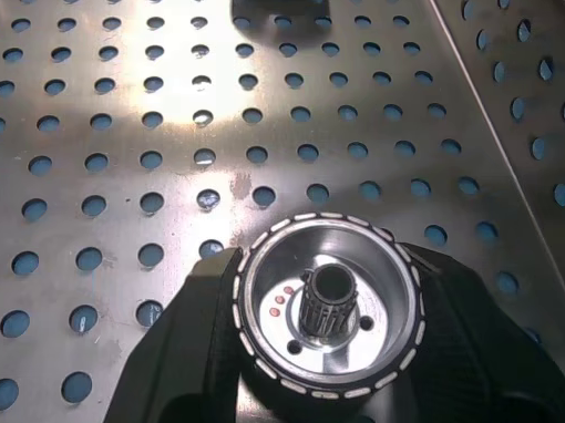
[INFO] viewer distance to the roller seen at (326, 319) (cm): 8
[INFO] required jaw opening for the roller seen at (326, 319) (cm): 4
